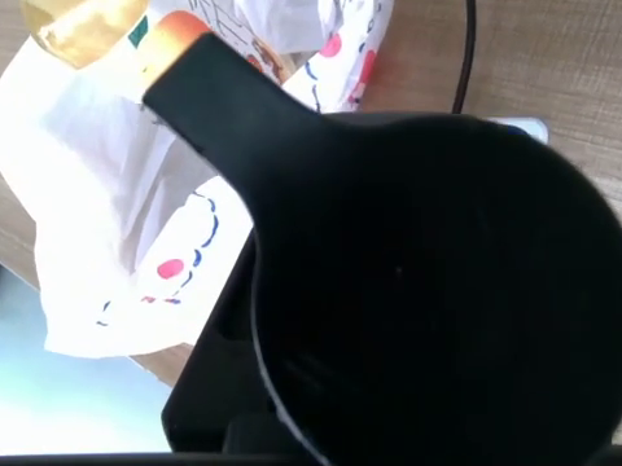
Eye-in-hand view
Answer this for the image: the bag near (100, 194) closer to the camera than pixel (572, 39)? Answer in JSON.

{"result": false}

